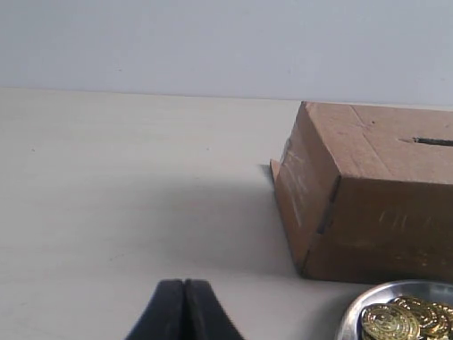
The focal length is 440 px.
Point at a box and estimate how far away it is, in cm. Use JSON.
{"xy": [373, 181], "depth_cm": 31.1}
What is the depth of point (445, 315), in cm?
33.7
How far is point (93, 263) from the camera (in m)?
0.365
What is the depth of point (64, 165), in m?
0.483
